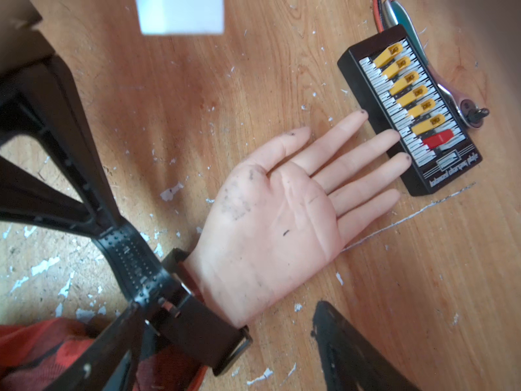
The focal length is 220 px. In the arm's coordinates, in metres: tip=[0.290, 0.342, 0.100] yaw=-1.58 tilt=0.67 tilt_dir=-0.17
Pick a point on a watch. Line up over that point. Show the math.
Watch: pixel (204, 324)
Where the gripper would land: (221, 290)
Gap right in the image ~ -0.011 m
Gap up in the image ~ -0.013 m
Image right, in the arm's axes = (cos(yaw), sin(yaw)) = (cos(-1.58), sin(-1.58)) = (-0.009, -1.000)
Image up, in the arm's axes = (-sin(yaw), cos(yaw)) = (1.000, -0.009)
Move = gap right * image right + gap up * image up = -0.011 * (-0.009, -1.000) + (-0.013) * (1.000, -0.009) = (-0.013, 0.011) m
Goal = tip + move = (0.290, 0.342) + (-0.013, 0.011) = (0.277, 0.353) m
Distance to move = sqrt((-0.013)**2 + 0.011**2) = 0.017 m
Lined up to begin with (within 0.02 m)? 0.017 < 0.02, so yes
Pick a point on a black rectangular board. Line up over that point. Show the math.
Black rectangular board: pixel (411, 111)
Where the gripper would land: (221, 290)
Gap right in the image ~ 0.172 m
Gap up in the image ~ 0.137 m
Image right, in the arm's axes = (cos(yaw), sin(yaw)) = (cos(-1.58), sin(-1.58)) = (-0.009, -1.000)
Image up, in the arm's axes = (-sin(yaw), cos(yaw)) = (1.000, -0.009)
Move = gap right * image right + gap up * image up = 0.172 * (-0.009, -1.000) + 0.137 * (1.000, -0.009) = (0.135, -0.173) m
Goal = tip + move = (0.290, 0.342) + (0.135, -0.173) = (0.425, 0.169) m
Distance to move = sqrt(0.135**2 + (-0.173)**2) = 0.219 m
Lined up to begin with (within 0.02 m)? 0.219 >= 0.02, so no
